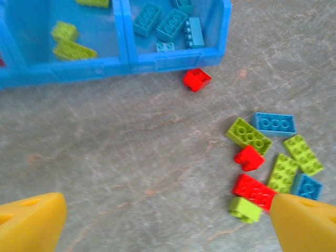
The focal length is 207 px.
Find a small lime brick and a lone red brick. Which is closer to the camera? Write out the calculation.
Small lime brick: at (245, 209), depth ≈ 27.2 cm
Lone red brick: at (197, 80), depth ≈ 33.2 cm
Comparison: 27.2 < 33.2
Closer: small lime brick
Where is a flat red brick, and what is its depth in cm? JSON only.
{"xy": [254, 190], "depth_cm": 29.4}
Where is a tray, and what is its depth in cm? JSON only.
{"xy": [79, 71], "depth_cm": 30.8}
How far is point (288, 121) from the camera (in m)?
0.336
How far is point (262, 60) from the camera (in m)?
0.399
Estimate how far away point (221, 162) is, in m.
0.323
